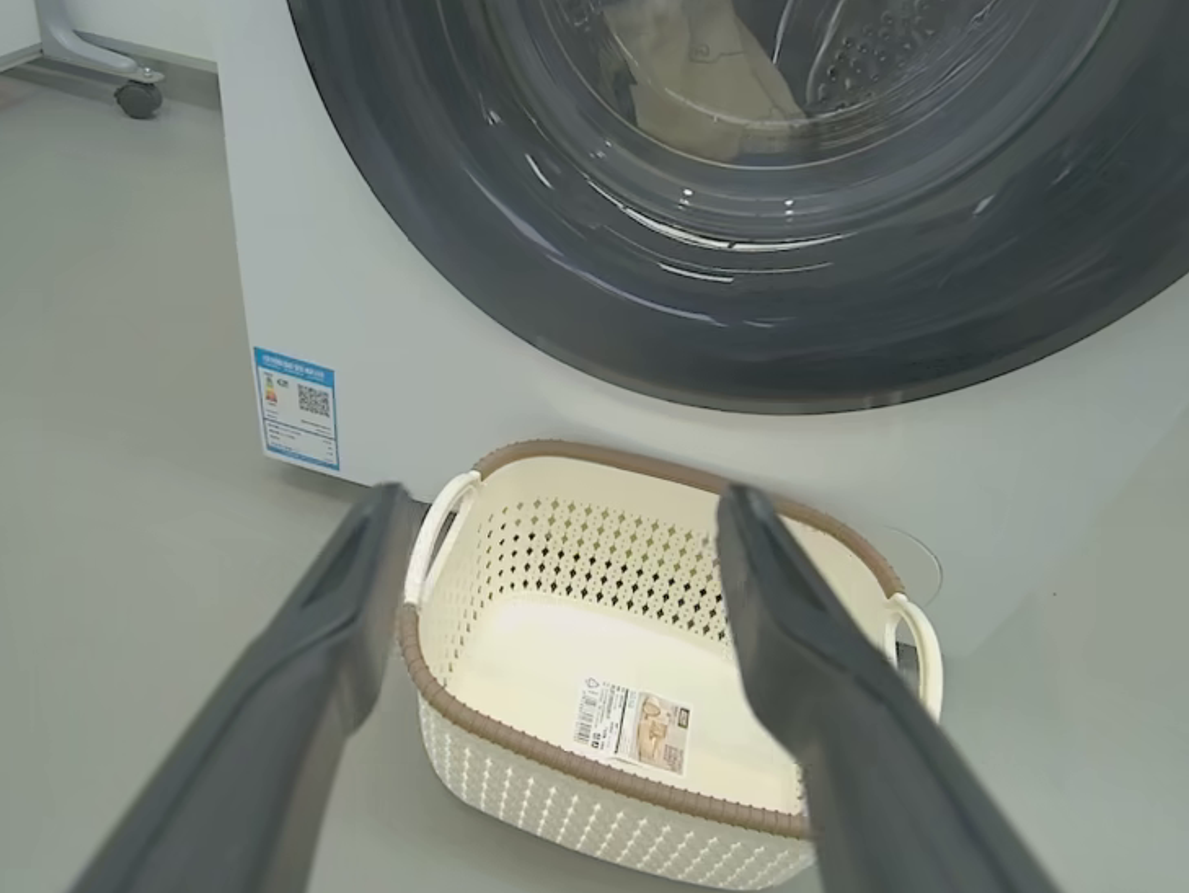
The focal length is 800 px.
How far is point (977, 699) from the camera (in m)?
0.61
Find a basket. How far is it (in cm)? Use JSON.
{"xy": [604, 629], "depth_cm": 60.0}
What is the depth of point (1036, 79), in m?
0.37
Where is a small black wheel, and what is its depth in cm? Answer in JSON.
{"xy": [141, 98], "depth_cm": 116.2}
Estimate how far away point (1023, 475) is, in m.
0.49
